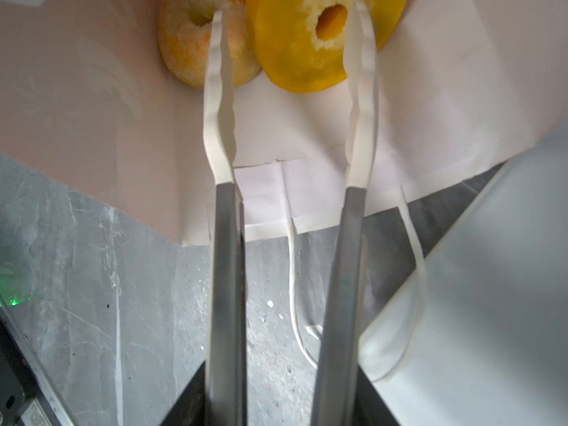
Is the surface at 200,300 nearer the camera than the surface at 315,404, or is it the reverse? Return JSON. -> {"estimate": "surface at 315,404"}
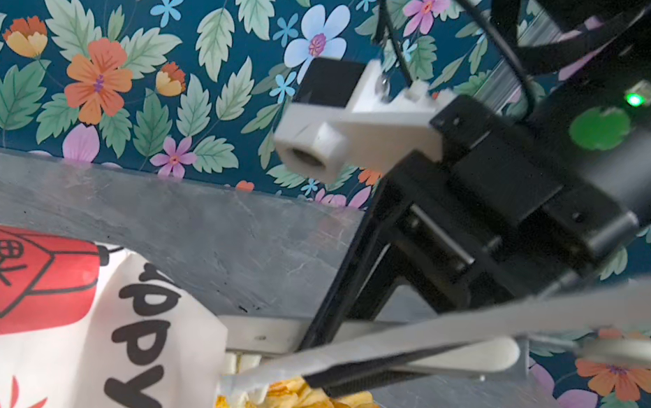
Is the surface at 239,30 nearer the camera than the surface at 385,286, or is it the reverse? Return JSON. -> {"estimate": "surface at 385,286"}
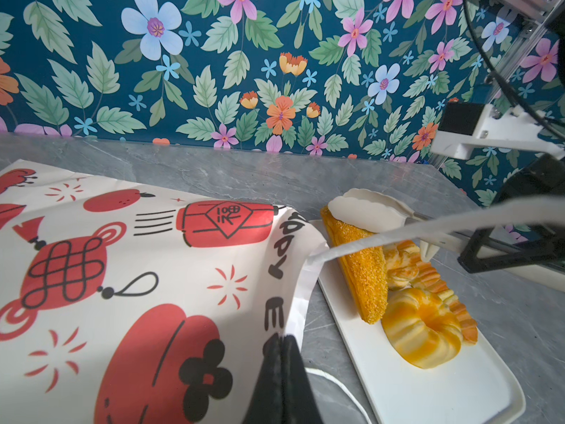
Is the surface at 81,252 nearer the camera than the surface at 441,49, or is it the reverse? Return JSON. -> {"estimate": "surface at 81,252"}
